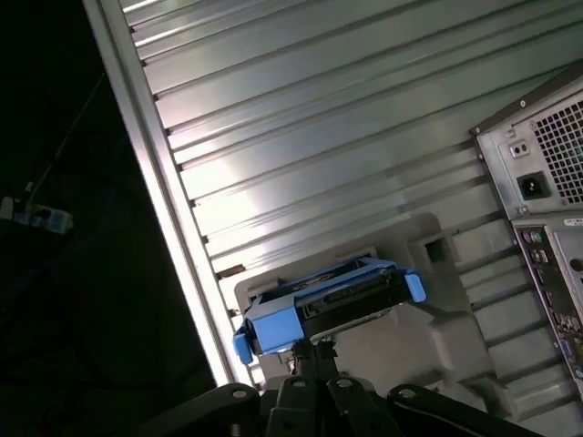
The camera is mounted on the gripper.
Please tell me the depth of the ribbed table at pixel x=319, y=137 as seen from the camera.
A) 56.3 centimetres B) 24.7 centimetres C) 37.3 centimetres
C

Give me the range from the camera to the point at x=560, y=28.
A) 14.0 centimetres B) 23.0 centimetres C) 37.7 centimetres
C

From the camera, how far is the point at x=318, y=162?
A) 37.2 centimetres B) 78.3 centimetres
A

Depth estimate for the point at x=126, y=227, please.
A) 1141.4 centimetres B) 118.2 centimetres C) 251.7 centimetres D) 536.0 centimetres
B

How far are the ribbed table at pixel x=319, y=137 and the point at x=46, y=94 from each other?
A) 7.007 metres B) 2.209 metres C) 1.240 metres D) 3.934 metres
C

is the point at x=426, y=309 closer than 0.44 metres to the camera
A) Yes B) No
A

